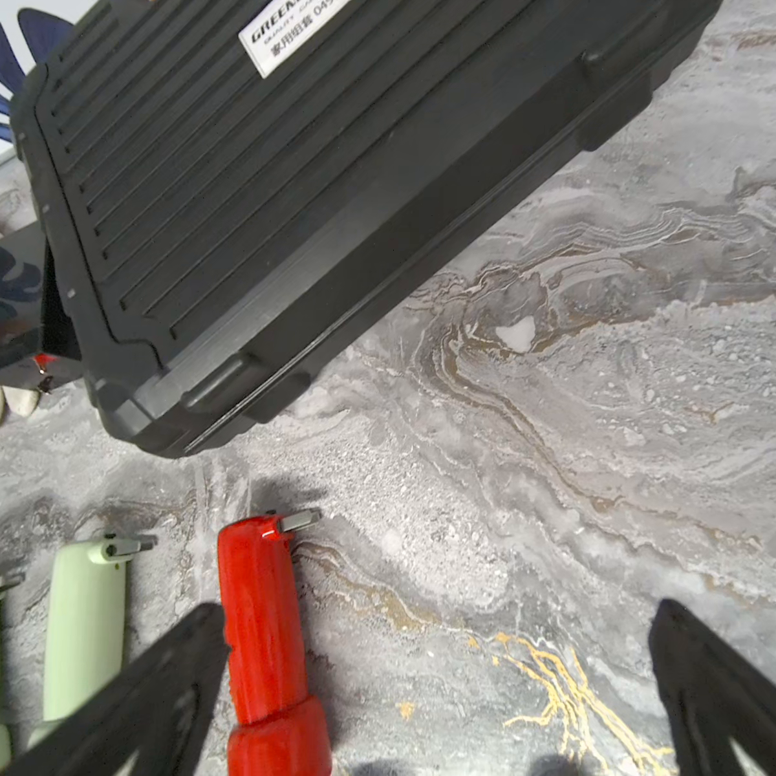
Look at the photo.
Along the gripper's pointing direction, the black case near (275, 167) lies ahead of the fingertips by 0.169 meters.
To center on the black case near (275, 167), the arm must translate left.
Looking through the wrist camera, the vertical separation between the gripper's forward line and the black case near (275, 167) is 0.080 meters up.
